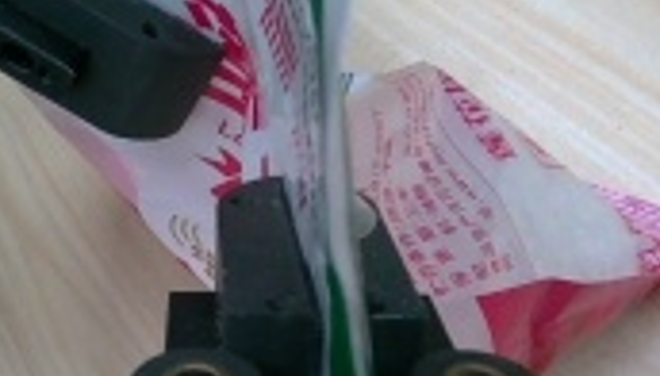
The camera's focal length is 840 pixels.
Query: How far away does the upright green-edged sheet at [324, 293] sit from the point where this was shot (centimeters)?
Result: Roughly 7.8 cm.
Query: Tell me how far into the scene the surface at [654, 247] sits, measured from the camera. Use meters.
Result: Roughly 0.195 m.
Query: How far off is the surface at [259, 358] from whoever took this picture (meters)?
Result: Roughly 0.078 m.
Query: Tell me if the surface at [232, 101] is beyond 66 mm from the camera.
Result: Yes.
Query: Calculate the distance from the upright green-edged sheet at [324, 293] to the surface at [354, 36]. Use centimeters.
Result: Roughly 18.5 cm.
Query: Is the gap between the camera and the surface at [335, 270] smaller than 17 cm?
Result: Yes.
